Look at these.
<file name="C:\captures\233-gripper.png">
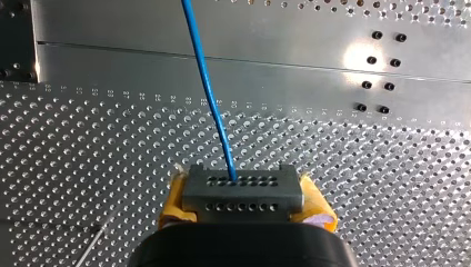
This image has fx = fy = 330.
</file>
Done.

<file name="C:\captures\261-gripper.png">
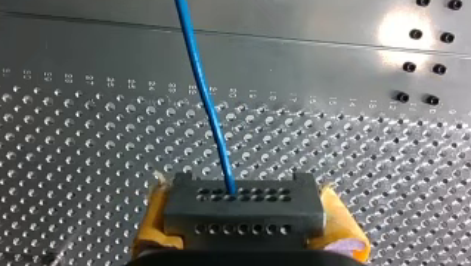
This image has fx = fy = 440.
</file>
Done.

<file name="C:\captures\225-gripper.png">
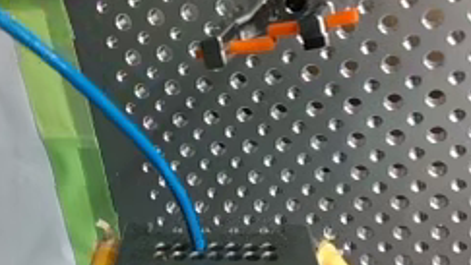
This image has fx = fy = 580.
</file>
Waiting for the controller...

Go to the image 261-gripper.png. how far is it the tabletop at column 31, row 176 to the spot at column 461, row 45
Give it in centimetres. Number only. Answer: 44.8
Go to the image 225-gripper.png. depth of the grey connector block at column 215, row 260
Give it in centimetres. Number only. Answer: 11.3
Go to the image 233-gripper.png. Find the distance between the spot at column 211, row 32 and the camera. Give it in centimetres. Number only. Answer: 41.0
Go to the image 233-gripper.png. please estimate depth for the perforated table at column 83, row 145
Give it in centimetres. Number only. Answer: 45.5
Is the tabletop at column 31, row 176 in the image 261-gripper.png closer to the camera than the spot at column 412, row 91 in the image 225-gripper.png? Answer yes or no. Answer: no
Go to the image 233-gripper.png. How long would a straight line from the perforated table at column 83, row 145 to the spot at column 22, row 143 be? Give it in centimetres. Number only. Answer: 8.2
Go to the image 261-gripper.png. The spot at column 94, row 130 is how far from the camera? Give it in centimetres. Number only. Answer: 45.0
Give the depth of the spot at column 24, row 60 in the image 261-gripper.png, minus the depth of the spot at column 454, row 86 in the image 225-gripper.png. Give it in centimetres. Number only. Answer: 12.9
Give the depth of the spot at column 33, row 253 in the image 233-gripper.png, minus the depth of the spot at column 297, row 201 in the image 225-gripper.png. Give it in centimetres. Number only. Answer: 15.6
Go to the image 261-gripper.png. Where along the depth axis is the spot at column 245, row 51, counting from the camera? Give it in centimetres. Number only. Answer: 42.7
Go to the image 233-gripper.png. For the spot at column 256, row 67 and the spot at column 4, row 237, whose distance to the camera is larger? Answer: spot at column 4, row 237
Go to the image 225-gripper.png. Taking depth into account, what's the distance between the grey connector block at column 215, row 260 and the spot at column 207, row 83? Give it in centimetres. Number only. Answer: 23.1
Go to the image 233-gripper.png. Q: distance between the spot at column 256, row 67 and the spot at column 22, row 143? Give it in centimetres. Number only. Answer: 33.0
